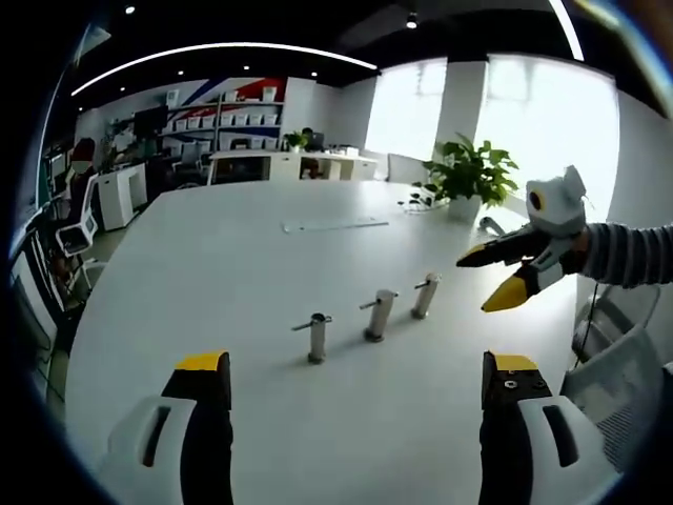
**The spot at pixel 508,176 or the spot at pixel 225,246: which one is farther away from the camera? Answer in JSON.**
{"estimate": "spot at pixel 508,176"}

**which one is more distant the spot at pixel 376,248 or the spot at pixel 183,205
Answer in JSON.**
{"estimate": "spot at pixel 183,205"}

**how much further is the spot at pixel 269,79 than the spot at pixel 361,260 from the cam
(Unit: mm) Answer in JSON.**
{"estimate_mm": 3314}

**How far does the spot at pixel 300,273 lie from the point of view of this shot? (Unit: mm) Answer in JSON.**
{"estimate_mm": 356}

